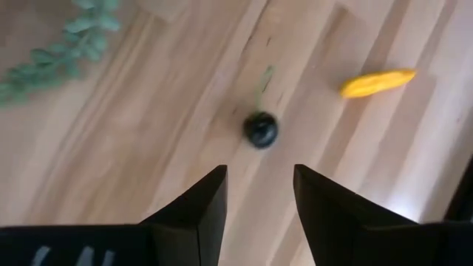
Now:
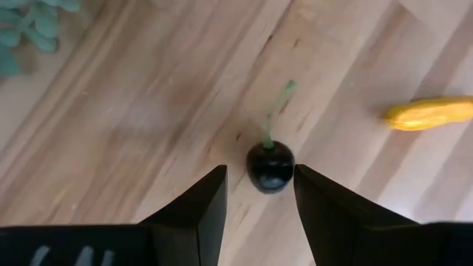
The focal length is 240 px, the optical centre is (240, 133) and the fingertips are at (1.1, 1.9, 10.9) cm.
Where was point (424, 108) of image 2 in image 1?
[368, 79]
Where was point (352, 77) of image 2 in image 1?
[313, 62]
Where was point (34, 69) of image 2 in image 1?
[86, 75]
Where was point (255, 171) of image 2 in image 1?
[249, 134]
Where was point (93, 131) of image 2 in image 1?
[125, 121]
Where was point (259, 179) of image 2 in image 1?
[253, 138]
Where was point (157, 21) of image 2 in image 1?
[168, 33]
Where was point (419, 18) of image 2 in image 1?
[357, 15]
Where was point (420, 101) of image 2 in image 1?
[367, 74]
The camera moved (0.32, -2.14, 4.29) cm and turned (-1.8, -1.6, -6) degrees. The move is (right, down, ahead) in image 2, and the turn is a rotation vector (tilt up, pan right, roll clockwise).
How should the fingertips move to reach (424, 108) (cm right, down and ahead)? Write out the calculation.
Match in image 1: (368, 79)
Lens distortion: small
Without the rotation = (368, 79) rotated by (1.8, 1.6, 6) degrees = (383, 85)
Parallax in x = 383 - 424 = -41 px
Pixels from centre = 383 - 240 = 143 px
Depth = (focal length · move right - pixels from centre · move ahead) / parallax = (240 · 0.32 - 143 · 4.29) / (-41) = (76.8 - 613.47) / (-41) = -536.67 / (-41) = 13.1 cm
Right of the camera ≈ 10.2 cm
Down from the camera ≈ -1.3 cm
From the fingertips = (right, down, depth) - fingertips = (10.2, -1.3, 13.1) - (1.1, 1.9, 10.9) = (9.1, -3.2, 2.2) cm
Between the fingers? no
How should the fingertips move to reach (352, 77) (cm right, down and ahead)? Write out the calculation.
Match in image 1: (313, 62)
Lens distortion: small
Without the rotation = (313, 62) rotated by (1.8, 1.6, 6) degrees = (329, 62)
Parallax in x = 329 - 352 = -23 px
Pixels from centre = 329 - 240 = 89 px
Depth = (focal length · move right - pixels from centre · move ahead) / parallax = (240 · 0.32 - 89 · 4.29) / (-23) = (76.8 - 381.81) / (-23) = -305.01 / (-23) = 13.3 cm
Right of the camera = (x - centre x) · depth / focal length = (352 - 240) · 13.3 / 240 = 6.2 cm
Down from the camera = (y - centre y) · depth / focal length = (77 - 133) · 13.3 / 240 = -3.1 cm
From the fingertips = (right, down, depth) - fingertips = (6.2, -3.1, 13.3) - (1.1, 1.9, 10.9) = (5.1, -5.0, 2.4) cm
Between the fingers? no
